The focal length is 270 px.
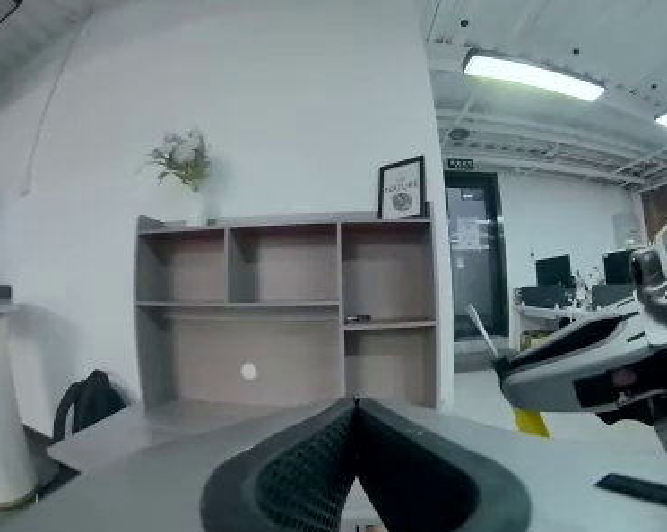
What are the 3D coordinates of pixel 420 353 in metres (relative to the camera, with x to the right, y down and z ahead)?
(0.274, 0.280, 0.806)

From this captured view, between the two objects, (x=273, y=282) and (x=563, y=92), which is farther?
(x=563, y=92)

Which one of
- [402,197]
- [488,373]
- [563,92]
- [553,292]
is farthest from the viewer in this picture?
[488,373]

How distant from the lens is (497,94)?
2.182 m

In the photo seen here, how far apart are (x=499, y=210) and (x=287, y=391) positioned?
13.053ft

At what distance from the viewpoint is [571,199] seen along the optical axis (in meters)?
3.485

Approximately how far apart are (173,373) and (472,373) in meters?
3.234

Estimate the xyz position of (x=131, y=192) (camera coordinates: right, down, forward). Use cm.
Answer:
(-77.5, -28.2, 90.1)

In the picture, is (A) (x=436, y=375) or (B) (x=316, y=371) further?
(B) (x=316, y=371)

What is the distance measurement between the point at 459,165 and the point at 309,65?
105.94 inches

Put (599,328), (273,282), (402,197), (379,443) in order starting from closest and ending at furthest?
(379,443) < (599,328) < (402,197) < (273,282)

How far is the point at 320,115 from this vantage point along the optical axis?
884 millimetres

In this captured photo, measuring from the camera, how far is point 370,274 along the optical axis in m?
0.833

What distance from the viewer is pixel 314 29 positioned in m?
0.923

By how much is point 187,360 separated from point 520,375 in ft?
3.167

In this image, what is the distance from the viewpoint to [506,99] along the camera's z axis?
7.328ft

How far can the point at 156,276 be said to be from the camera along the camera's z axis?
82.6 centimetres

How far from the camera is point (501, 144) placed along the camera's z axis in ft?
10.411

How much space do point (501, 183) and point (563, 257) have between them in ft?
5.273

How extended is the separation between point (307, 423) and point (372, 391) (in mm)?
807

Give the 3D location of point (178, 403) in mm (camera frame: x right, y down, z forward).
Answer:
(-523, 456, 785)

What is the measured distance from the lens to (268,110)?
895 millimetres

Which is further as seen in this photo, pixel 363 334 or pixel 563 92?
pixel 563 92
